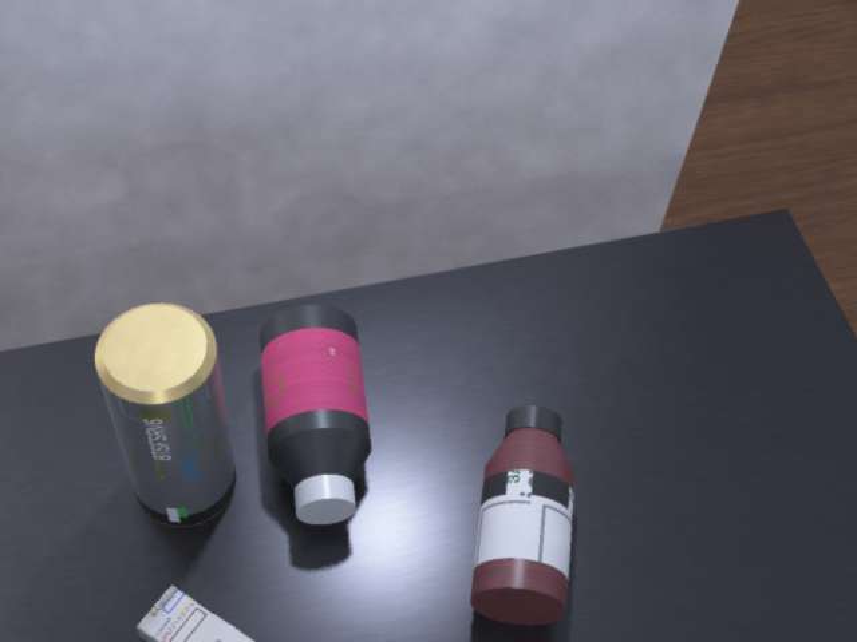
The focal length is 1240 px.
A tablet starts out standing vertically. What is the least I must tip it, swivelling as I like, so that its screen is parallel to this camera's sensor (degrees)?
56
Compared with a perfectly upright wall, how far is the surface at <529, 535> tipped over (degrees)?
89
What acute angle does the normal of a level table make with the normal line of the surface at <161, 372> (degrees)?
0
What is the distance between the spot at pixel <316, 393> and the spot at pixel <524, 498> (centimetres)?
11.7
